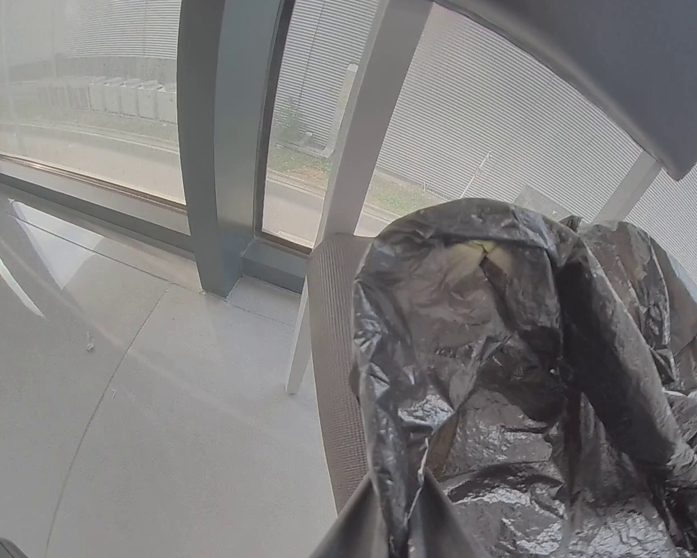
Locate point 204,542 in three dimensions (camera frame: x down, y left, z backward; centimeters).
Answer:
(41.7, 25.6, -33.6)

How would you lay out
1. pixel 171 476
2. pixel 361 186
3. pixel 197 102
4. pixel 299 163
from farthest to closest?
pixel 299 163 > pixel 171 476 > pixel 197 102 > pixel 361 186

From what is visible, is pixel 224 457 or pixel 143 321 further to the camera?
pixel 143 321

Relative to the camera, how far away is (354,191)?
0.806 feet

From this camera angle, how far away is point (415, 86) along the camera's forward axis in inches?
16.22

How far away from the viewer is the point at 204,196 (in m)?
0.446

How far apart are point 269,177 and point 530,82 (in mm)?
510

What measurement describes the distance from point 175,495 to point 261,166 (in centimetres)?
61.2

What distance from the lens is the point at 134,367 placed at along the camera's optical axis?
0.494 m

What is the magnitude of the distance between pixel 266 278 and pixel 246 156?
0.301 metres

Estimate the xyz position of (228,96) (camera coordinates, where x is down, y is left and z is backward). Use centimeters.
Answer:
(-24.3, 16.3, -34.5)

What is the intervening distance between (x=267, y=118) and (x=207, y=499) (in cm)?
65.8

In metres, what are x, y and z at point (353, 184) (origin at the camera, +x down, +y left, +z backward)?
(-0.080, -0.003, -0.241)

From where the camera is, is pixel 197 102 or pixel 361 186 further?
pixel 197 102

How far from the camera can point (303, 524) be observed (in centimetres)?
39.1

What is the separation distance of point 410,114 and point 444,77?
8.1 cm

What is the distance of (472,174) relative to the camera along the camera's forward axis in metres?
0.481

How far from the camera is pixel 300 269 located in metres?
0.668

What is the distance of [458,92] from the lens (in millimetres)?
397

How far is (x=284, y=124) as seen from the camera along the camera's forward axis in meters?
0.507

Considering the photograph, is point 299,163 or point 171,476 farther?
point 299,163

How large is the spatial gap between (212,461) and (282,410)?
16.1 centimetres

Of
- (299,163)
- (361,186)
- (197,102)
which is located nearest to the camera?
(361,186)
